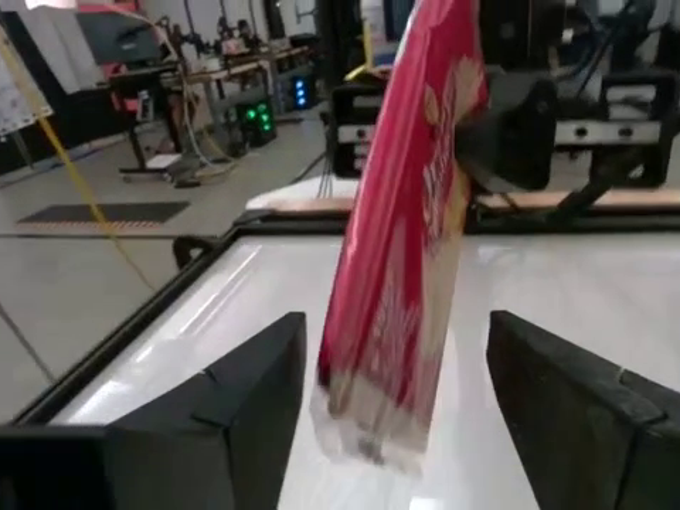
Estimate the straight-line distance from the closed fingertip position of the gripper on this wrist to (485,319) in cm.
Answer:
40.7

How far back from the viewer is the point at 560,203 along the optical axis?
648 mm

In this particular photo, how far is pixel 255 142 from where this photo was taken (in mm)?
5217

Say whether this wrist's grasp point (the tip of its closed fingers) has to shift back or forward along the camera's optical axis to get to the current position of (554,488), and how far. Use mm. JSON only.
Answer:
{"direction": "back", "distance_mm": 33}

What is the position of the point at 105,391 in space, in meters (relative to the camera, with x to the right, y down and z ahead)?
(-0.239, 0.139, 0.472)

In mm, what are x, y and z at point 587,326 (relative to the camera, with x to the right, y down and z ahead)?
(250, 72, 453)

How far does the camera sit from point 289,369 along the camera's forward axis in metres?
0.089

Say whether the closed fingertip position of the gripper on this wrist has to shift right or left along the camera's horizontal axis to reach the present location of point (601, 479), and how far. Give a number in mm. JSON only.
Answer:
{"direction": "right", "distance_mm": 23}

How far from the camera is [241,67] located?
4981 millimetres

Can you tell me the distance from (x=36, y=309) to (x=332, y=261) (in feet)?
8.769

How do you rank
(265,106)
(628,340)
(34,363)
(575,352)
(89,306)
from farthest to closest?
(265,106) > (89,306) > (34,363) > (628,340) > (575,352)

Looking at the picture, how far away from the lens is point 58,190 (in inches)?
192.30

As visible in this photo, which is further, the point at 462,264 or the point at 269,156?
the point at 269,156

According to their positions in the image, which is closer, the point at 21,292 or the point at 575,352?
the point at 575,352

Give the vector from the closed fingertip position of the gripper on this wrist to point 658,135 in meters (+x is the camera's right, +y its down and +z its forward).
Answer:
(0.149, -0.082, 0.119)

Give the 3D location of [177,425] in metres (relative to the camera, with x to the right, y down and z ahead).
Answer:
(-0.021, 0.022, 0.059)

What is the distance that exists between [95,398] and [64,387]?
0.037m

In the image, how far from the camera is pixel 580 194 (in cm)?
63.3

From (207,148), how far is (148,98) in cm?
77.1

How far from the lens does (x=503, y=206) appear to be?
2.309 ft

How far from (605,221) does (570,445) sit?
0.654 m

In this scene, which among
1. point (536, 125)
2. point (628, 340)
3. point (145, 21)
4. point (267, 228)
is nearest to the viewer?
point (536, 125)

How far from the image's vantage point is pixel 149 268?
2902 millimetres

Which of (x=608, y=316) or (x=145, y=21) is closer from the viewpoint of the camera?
(x=608, y=316)

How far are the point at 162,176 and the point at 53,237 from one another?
4.592ft

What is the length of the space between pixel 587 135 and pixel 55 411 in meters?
0.511

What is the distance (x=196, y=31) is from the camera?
4819 mm
